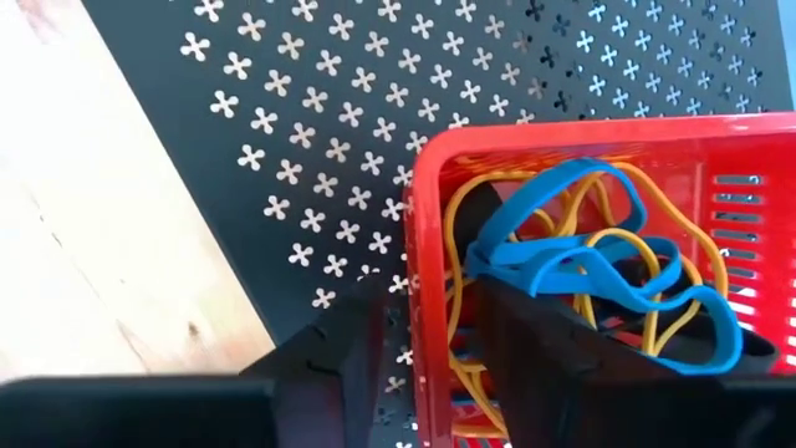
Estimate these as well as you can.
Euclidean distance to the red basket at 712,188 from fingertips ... 12 cm.
